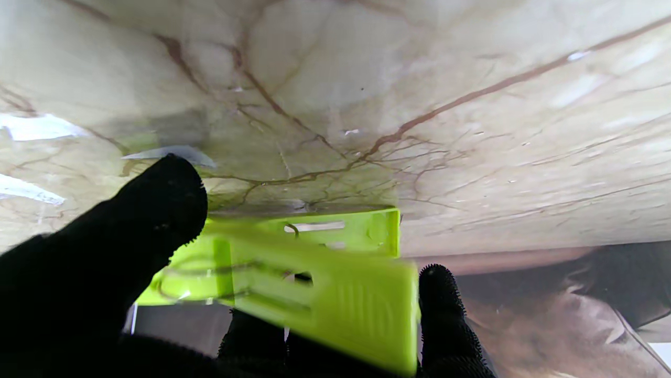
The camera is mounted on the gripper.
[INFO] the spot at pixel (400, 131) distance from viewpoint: 0.080 m
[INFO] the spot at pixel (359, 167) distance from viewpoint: 0.104 m
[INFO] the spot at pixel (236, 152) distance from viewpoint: 0.090 m
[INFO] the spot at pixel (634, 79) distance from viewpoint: 0.062 m
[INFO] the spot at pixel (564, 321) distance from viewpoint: 0.380 m
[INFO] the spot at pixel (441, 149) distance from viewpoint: 0.092 m
